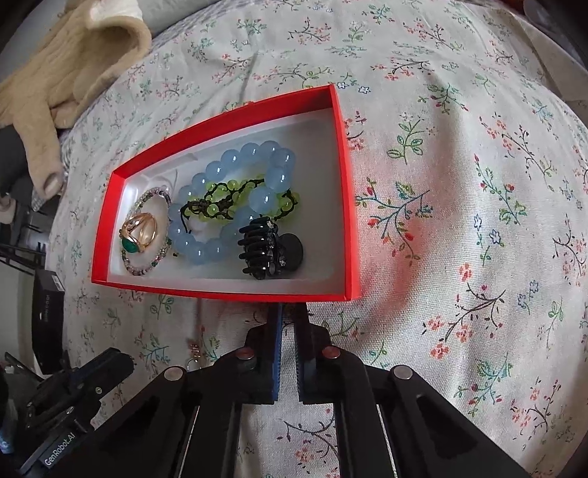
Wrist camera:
Operator: So how far away from us is point column 118, row 326 in this picture?
Robot: 6.8 in
Operator: So how far away from us is point column 183, row 345 in this picture?
Robot: 5.9 in
Operator: So how far away from us is point column 327, row 69 in this picture?
Robot: 6.7 in
Operator: So how far away from us is point column 330, row 313 in this picture?
Robot: 4.8 in
Operator: So how far away from us is point column 259, row 191 in this picture?
Robot: 3.9 in
Operator: So how far away from us is point column 138, row 149 in this picture?
Robot: 9.2 in
